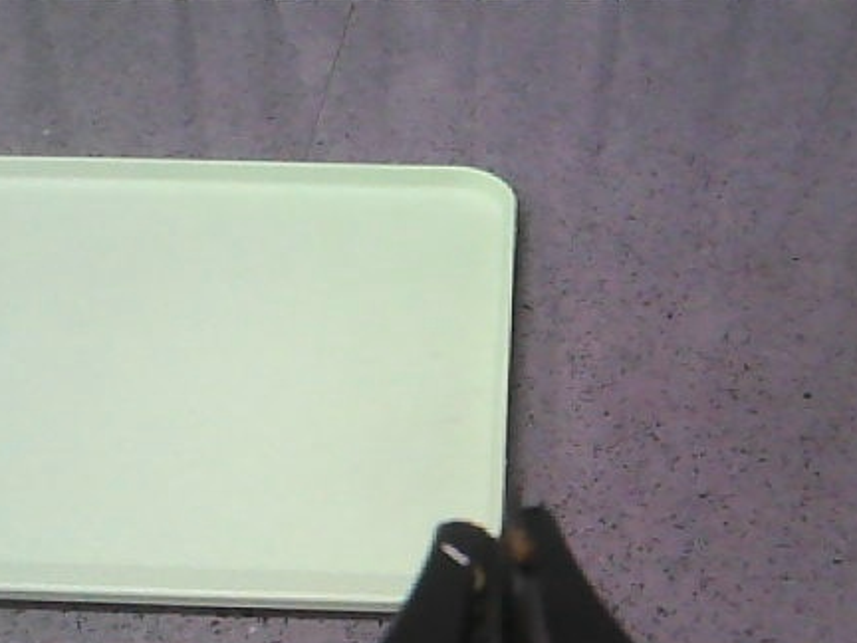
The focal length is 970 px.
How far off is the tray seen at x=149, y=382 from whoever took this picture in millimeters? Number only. 401
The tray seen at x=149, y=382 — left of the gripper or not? yes
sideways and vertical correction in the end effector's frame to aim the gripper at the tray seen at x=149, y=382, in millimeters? left 140 / down 92
